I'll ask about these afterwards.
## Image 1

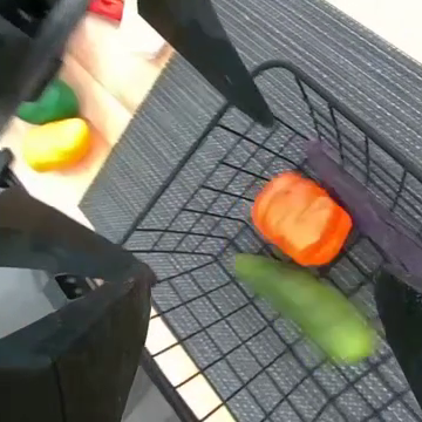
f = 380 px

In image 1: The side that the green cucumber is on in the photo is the right.
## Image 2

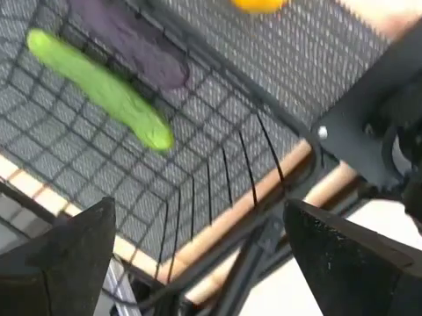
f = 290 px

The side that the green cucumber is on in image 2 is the left.
